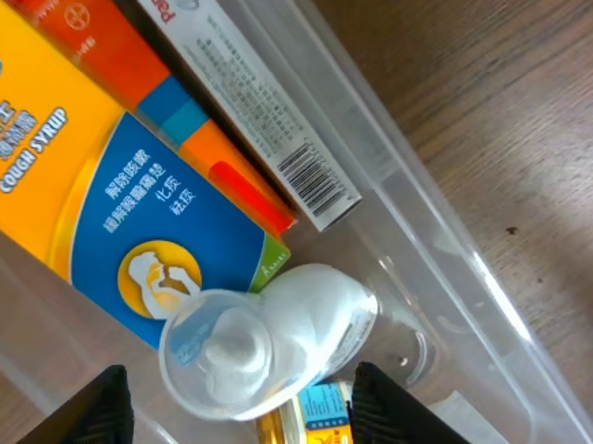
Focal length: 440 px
Give me the fingertip distance to the container located at (400, 244). Answer in cm.
=> 16.7 cm.
